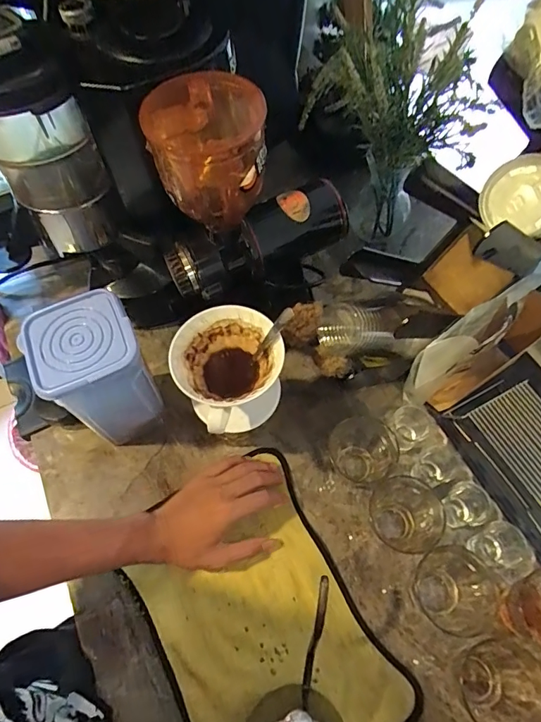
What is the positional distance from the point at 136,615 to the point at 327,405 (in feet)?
1.130

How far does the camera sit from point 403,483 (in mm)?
493

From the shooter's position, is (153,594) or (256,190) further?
(153,594)

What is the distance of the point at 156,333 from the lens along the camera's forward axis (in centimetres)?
66.8

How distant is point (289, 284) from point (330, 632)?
1.311 feet

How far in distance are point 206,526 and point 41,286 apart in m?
0.511

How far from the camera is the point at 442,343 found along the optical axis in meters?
0.540

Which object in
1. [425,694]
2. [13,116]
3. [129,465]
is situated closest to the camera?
[13,116]

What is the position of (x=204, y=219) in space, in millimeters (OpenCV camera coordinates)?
(-67, -144, 449)

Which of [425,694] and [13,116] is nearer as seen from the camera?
[13,116]

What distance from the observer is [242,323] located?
1.546 feet

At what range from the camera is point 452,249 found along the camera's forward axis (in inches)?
22.77

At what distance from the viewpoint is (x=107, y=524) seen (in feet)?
1.426

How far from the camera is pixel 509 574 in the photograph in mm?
483

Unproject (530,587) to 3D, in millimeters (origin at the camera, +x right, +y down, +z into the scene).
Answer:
(275, 239, 463)

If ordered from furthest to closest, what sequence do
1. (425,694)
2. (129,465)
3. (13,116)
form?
(129,465) → (425,694) → (13,116)

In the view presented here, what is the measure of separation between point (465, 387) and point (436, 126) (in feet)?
1.134

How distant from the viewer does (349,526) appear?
1.746ft

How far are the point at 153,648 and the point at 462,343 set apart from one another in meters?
0.506

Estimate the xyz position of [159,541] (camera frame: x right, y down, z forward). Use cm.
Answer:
(-11.2, 18.2, 44.1)

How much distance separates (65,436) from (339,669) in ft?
1.422

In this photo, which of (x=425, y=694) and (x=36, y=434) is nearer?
(x=425, y=694)

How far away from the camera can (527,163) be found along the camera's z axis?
479 mm
